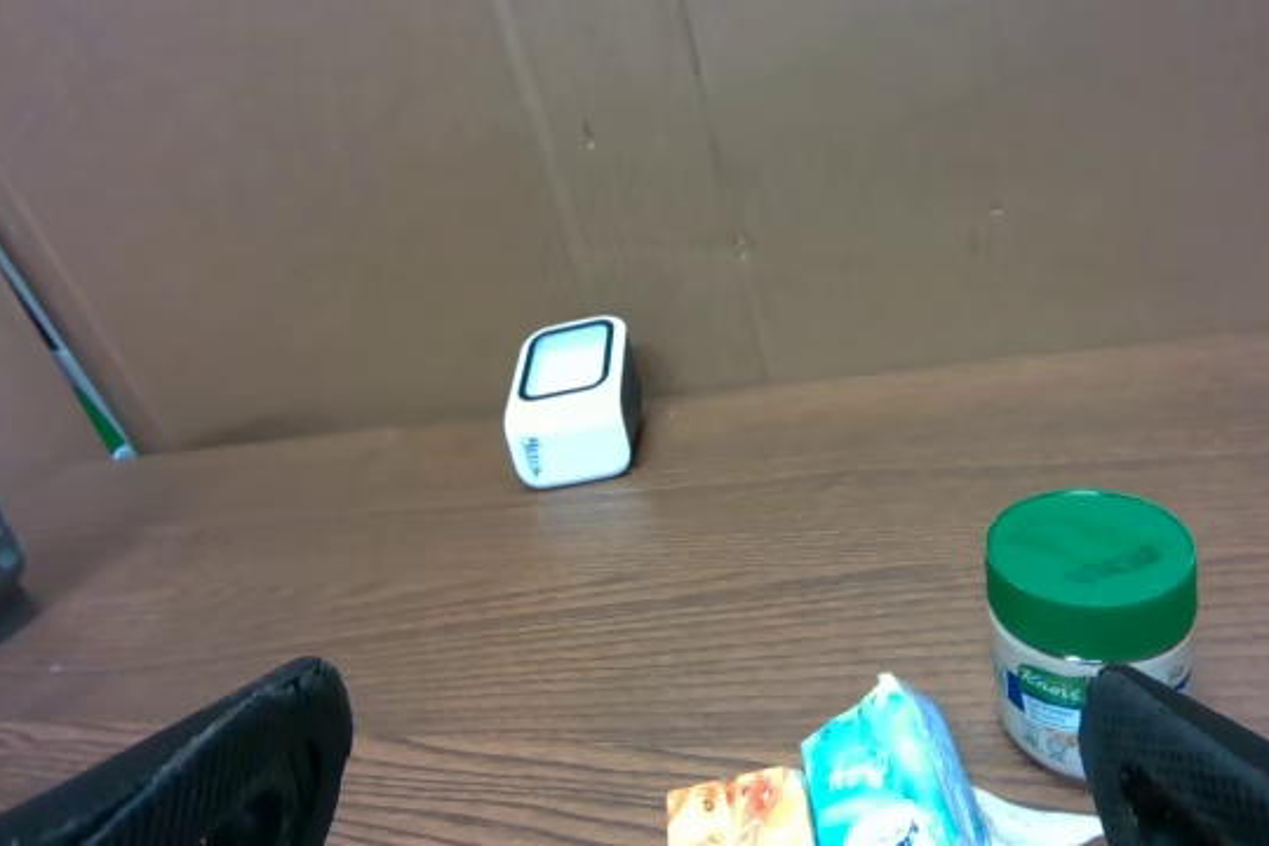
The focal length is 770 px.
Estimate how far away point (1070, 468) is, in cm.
43.0
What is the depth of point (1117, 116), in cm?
49.1
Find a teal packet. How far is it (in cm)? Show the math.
Position in the image: (884, 776)
Opposite edges: (806, 781), (957, 756)
Apparent span = sqrt((957 - 806)^2 + (781 - 756)^2) = 153 px
True span: about 5.0 cm
Distance from the camera = focal length * true span / apparent span = 770 * 5.0 / 153 = 25.2 cm
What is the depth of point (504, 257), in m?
0.662
